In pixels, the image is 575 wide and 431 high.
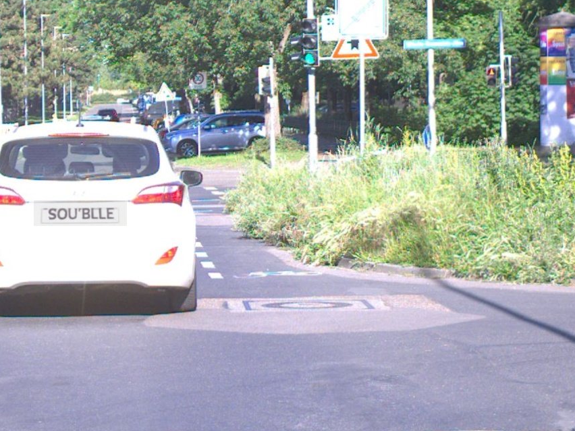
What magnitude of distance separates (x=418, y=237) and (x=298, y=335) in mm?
6370

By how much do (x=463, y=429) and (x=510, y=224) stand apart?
10.5m

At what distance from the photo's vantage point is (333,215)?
25.4 m

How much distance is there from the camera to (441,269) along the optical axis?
71.6 ft

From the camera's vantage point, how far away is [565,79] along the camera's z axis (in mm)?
70170

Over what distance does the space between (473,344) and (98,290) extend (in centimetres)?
313

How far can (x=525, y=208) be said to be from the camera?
21.6 meters

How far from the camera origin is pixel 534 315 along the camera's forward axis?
17573 millimetres

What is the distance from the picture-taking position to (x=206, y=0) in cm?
7676

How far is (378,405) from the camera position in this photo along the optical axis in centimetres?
1203

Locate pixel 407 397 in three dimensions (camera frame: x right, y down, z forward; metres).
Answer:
(0.63, 0.96, 12.36)

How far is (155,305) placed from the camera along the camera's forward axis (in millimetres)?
18719

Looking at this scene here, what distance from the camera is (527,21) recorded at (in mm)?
77826

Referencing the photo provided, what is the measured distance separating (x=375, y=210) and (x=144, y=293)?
24.8 feet

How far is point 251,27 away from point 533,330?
5567 cm

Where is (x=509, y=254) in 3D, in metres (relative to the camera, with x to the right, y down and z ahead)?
(2.01, 0.35, 21.11)

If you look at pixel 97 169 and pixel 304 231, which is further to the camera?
pixel 304 231

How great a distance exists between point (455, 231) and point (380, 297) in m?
2.76

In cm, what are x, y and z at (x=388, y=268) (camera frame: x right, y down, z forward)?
(99, 52, 2290)
